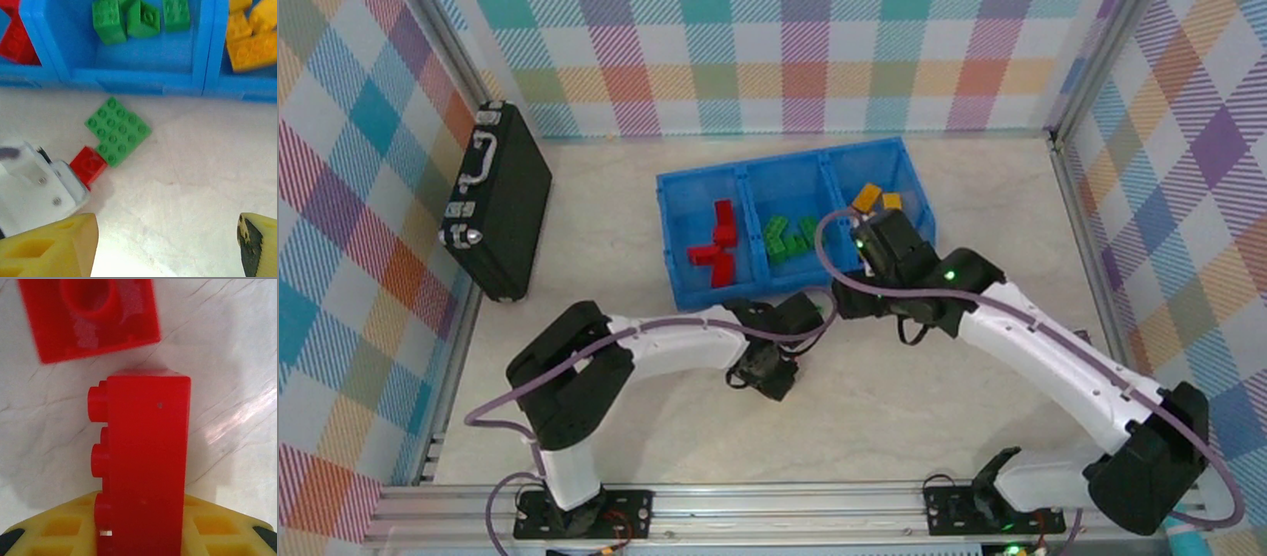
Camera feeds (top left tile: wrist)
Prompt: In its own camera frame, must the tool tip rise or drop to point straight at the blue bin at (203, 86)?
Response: up

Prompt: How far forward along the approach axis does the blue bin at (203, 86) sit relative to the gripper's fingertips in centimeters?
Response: 16.1 centimeters

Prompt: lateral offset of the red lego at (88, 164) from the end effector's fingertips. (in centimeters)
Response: left: 8.9 centimeters

